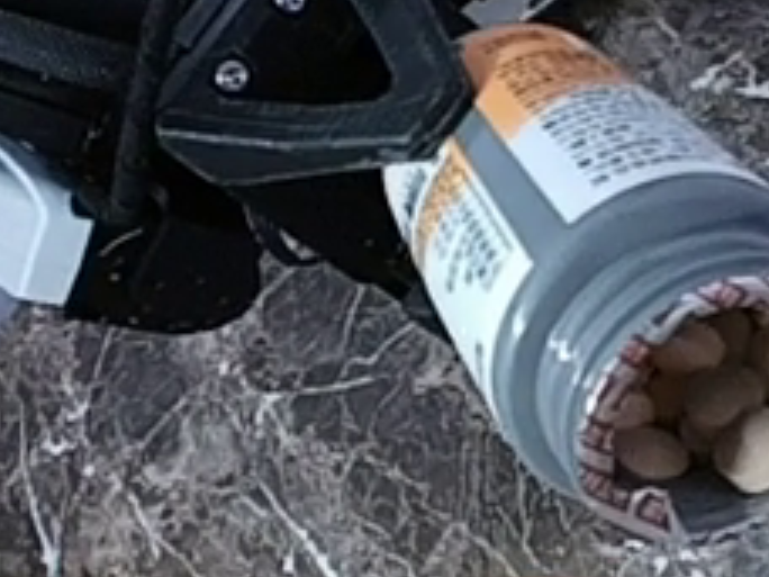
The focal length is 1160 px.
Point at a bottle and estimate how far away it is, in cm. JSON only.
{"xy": [578, 224], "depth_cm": 15.3}
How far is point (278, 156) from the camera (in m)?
0.226
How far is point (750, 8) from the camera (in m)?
0.539
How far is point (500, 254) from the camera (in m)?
0.163
